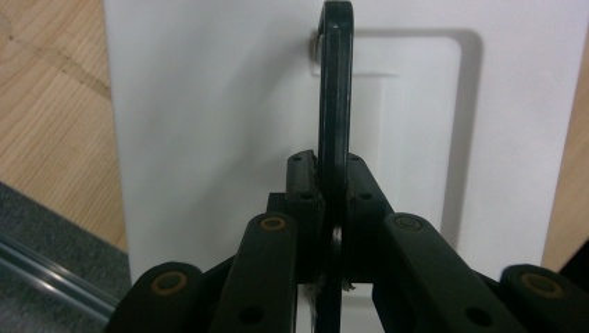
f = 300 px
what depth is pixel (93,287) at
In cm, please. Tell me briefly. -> In this image, the depth of pixel (93,287) is roughly 90.3 centimetres.
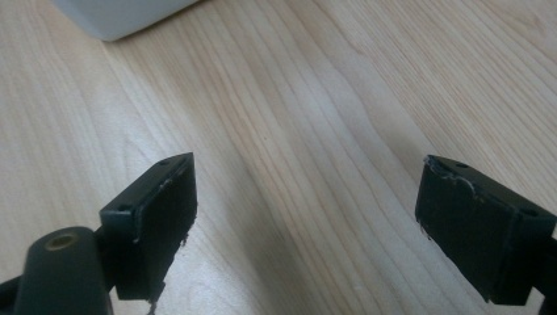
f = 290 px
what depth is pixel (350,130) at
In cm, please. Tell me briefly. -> In this image, the depth of pixel (350,130) is roughly 14.4 centimetres.
